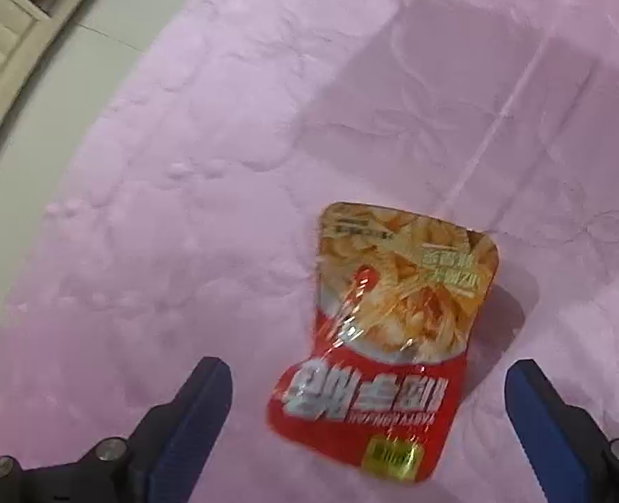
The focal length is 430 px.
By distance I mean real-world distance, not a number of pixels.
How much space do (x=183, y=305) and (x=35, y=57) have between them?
123.8 cm

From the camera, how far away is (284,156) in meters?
0.193

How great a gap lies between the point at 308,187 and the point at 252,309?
5.8 centimetres

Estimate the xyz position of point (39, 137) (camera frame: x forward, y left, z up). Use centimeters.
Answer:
(93.9, 72.7, 29.3)

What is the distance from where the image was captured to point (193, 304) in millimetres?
194

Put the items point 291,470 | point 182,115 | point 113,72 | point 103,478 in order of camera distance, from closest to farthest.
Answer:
point 103,478 < point 291,470 < point 182,115 < point 113,72

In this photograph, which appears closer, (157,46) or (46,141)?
(157,46)

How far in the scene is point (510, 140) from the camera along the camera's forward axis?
0.526 ft

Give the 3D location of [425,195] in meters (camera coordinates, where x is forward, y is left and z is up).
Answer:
(0.168, -0.047, 0.023)

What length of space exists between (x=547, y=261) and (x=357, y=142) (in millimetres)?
95

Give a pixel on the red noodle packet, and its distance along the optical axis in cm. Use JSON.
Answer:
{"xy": [394, 345], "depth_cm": 13.9}

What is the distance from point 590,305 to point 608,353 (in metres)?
0.021

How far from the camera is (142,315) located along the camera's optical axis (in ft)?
0.665

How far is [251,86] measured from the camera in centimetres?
20.7

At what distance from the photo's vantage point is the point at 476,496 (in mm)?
137

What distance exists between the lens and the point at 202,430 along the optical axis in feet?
0.313

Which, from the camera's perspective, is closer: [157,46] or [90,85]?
[157,46]

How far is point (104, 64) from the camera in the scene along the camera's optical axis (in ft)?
2.967
